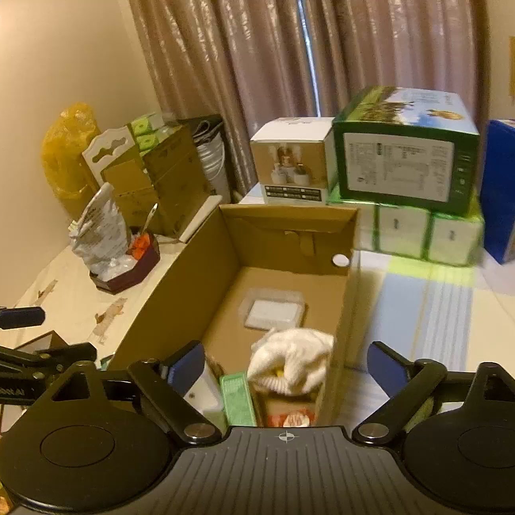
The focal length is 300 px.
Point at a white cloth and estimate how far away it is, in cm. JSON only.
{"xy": [301, 351], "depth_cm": 29.4}
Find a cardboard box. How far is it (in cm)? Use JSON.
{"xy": [406, 145], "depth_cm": 33.9}
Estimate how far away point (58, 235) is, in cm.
126.8
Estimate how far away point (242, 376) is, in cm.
30.5
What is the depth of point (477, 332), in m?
0.34
